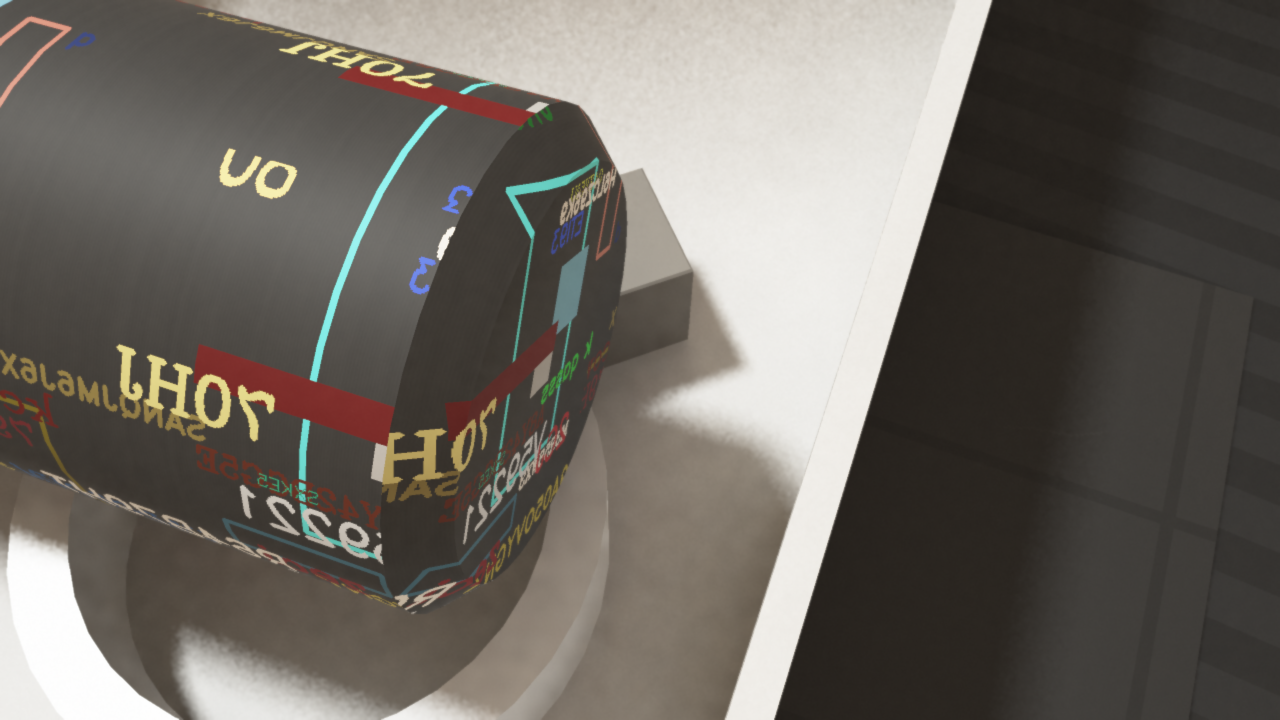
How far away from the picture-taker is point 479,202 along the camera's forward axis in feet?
0.42

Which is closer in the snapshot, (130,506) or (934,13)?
(130,506)

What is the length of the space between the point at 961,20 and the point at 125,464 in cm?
12.9

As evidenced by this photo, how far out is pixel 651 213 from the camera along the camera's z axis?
213mm

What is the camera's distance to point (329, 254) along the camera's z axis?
0.412 feet

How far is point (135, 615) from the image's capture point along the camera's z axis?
0.20 m

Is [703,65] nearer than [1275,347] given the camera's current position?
No

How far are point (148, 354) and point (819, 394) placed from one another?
5.08 inches

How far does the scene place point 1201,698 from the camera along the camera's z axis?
20.1cm

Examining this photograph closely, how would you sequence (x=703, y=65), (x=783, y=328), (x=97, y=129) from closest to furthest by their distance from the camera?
(x=97, y=129) → (x=783, y=328) → (x=703, y=65)

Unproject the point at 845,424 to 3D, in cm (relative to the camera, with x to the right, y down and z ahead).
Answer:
(2.5, 0.8, 14.1)

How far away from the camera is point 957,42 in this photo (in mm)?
170

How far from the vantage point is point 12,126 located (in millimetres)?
135

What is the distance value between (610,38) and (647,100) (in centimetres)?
2.0

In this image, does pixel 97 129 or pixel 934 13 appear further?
pixel 934 13

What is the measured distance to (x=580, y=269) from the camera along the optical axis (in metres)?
0.15

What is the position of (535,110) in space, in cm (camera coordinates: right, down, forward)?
(-1.2, -3.0, 14.0)

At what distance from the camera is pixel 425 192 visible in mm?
127

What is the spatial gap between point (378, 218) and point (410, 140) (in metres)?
0.01

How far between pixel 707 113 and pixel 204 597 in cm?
14.1

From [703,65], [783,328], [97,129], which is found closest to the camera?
[97,129]

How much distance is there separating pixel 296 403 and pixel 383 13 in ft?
0.55

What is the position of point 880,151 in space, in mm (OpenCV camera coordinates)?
(51, -45, 252)
